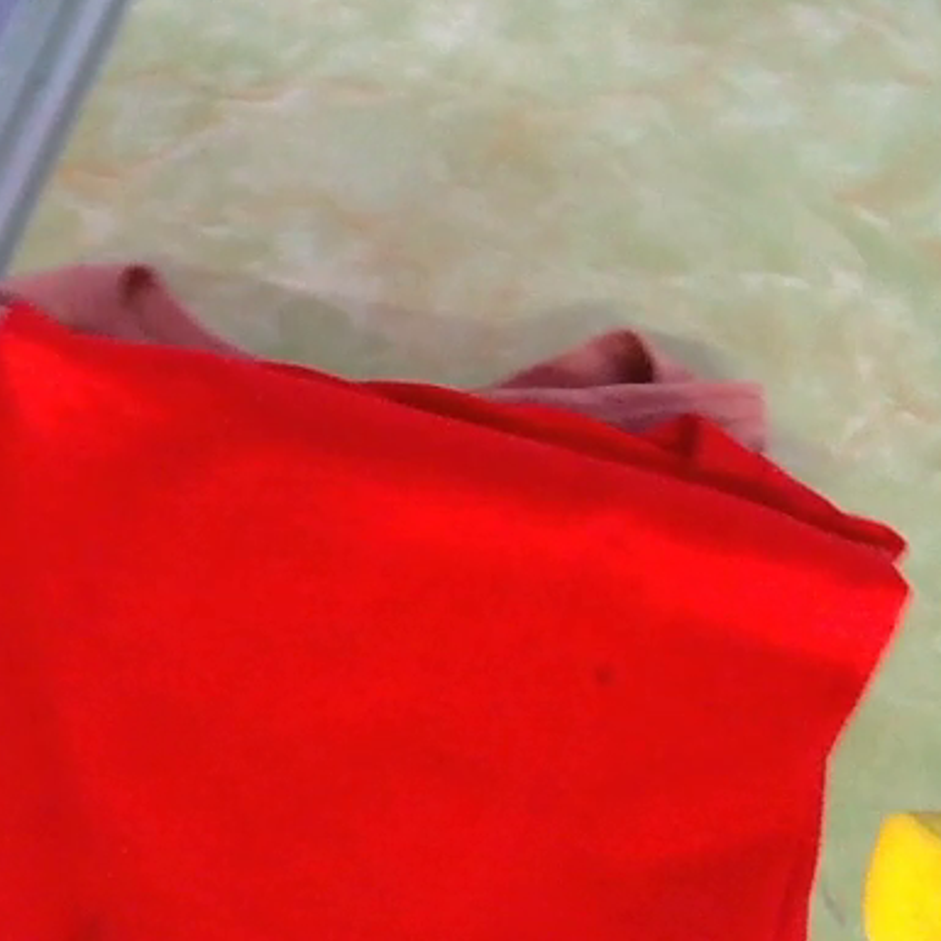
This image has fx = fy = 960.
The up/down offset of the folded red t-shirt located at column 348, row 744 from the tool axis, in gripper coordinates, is 9.3 centimeters down.
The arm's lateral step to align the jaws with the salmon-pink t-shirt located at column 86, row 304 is 10.0 centimeters to the left.
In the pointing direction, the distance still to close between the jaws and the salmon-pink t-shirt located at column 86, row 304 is 23.9 centimeters.
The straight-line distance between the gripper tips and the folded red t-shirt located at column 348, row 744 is 14.1 centimeters.
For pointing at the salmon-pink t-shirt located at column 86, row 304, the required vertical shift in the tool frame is down.
